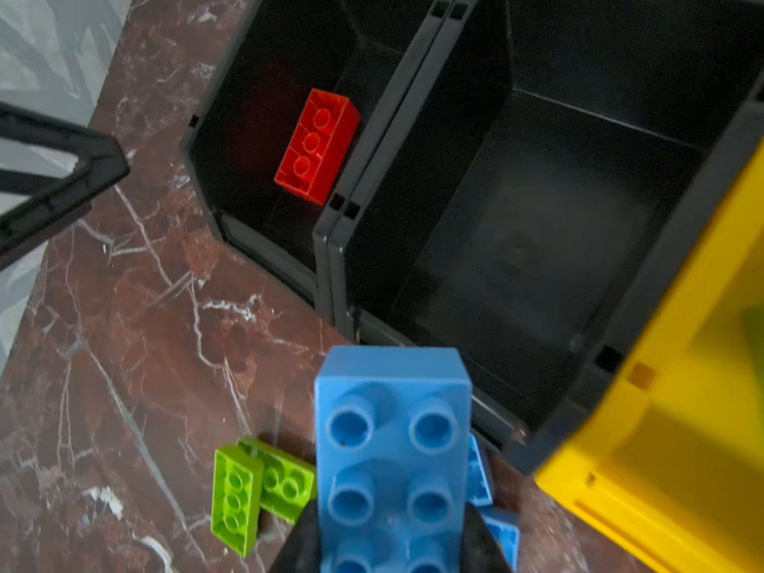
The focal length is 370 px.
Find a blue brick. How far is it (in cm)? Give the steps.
Pixel: (393, 396)
Edges: (319, 488), (465, 490)
Apparent size = sqrt((465 - 319)^2 + (490 - 488)^2) = 146 px
Real size ≈ 3.2 cm
Depth = focal length * real size / apparent size = 370 * 3.2 / 146 = 8.1 cm
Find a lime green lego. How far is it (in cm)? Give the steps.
Pixel: (288, 483)
Edges: (260, 501), (285, 453)
Apparent size = sqrt((285 - 260)^2 + (501 - 453)^2) = 54 px
Real size ≈ 3.7 cm
Depth = focal length * real size / apparent size = 370 * 3.7 / 54 = 25.4 cm
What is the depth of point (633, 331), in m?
0.116
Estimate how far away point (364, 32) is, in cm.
25.4
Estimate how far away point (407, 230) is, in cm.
19.7
